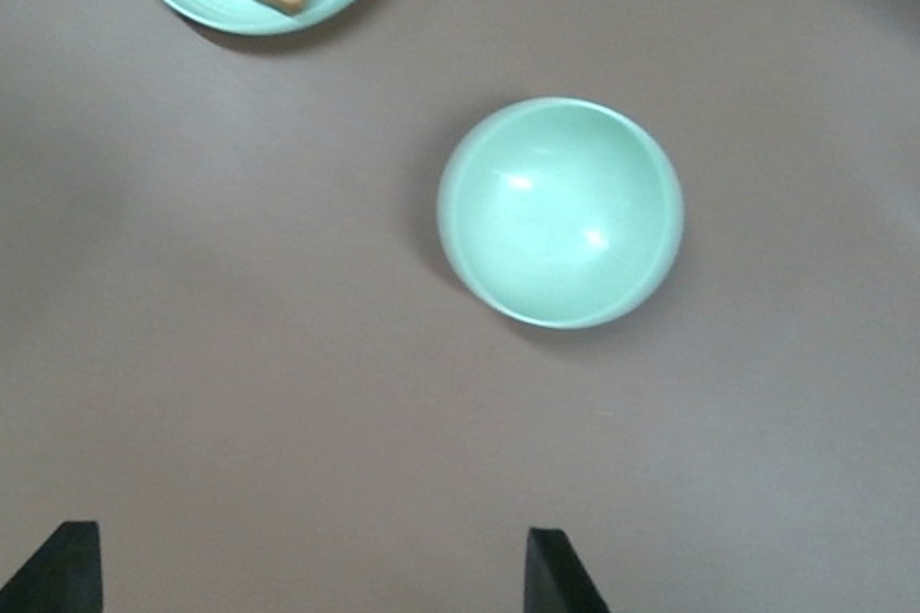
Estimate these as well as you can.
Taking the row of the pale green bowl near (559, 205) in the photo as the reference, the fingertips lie below it.
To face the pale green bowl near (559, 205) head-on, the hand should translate 139 mm right and 92 mm up.
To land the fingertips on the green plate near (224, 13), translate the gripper 83 mm left, 224 mm up and 350 mm forward.
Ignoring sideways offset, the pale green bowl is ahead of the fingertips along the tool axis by 312 mm.
